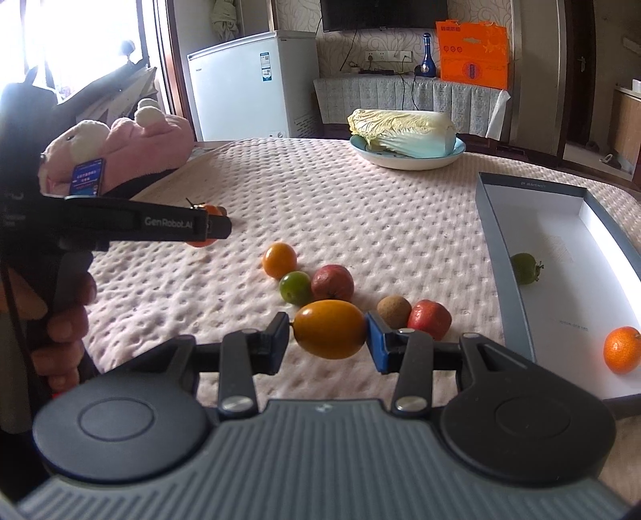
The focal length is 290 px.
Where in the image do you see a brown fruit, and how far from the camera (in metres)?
[394,311], 0.203 metres

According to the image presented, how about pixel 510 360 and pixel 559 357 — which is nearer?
pixel 510 360

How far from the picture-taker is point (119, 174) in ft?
1.479

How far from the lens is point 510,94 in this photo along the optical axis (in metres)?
1.547

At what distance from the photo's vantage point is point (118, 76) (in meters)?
0.943

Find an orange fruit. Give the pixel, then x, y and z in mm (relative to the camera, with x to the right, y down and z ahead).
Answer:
(279,260), at (-40, 13, 259)

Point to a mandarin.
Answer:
(622, 349)

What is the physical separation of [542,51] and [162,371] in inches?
91.68

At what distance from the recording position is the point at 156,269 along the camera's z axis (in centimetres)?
29.8

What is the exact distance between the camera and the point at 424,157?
451mm

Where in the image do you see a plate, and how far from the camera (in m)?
(409, 162), 0.420 m

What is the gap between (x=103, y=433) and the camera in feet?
0.120

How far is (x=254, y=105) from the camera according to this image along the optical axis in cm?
182.4

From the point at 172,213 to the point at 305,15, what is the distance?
8.234ft

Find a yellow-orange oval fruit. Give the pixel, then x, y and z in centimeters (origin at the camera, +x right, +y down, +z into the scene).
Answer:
[329, 329], at (0.2, 3.6, 12.3)

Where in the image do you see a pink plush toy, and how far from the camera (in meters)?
[120, 148], 0.463 meters

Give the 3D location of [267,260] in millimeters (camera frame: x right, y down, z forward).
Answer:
(-52, 13, 261)

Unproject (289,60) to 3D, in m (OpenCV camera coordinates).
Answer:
(-0.238, -1.203, 1.649)

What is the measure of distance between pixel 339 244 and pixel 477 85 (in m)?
1.632

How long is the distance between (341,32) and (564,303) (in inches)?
92.86

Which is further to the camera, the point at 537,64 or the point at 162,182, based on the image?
the point at 537,64

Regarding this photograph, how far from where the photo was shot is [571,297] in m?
0.199

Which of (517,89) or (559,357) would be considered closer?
(559,357)
